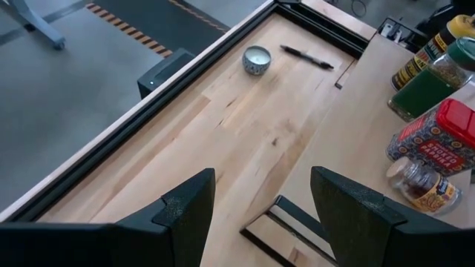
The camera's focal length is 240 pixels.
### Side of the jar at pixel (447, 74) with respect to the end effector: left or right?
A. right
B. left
A

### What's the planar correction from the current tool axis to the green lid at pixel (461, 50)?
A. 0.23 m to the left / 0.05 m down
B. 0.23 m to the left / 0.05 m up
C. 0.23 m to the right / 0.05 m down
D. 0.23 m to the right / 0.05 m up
D

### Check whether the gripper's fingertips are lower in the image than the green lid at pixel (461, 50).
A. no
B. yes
B

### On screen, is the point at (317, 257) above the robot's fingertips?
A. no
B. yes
A

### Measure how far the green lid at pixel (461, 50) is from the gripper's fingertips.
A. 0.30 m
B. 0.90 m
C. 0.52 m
A

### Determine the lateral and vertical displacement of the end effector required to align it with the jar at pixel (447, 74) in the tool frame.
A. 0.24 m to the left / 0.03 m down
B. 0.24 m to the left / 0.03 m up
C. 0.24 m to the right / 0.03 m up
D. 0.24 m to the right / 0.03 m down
C

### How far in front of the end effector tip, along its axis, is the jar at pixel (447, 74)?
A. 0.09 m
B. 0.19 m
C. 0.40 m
B

